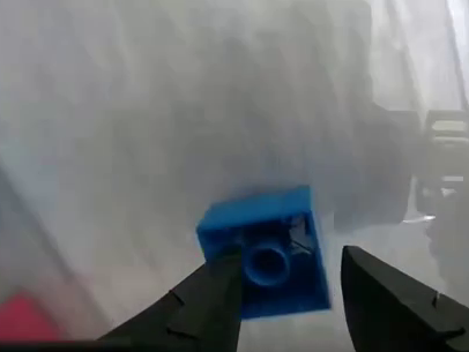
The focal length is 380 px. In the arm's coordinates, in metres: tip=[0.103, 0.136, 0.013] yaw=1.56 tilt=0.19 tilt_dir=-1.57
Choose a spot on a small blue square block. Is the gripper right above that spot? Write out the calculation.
Small blue square block: pixel (266, 255)
Going straight down, the gripper lands at: (296, 260)
Gap right in the picture ≈ -0.008 m
Gap up in the picture ≈ 0.003 m
Picture right, in the arm's axes = (cos(yaw), sin(yaw)) = (cos(1.56), sin(1.56)) = (0.011, 1.000)
Picture up, in the arm's axes = (-sin(yaw), cos(yaw)) = (-1.000, 0.011)
Move = gap right × picture right + gap up × picture up = -0.008 × (0.011, 1.000) + 0.003 × (-1.000, 0.011) = (-0.003, -0.008) m
Target = tip + move = (0.103, 0.136) + (-0.003, -0.008) = (0.100, 0.128) m
Distance to move = √((-0.003)² + (-0.008)²) = 0.009 m
Lined up (within 0.02 m)? 0.009 < 0.02, so yes
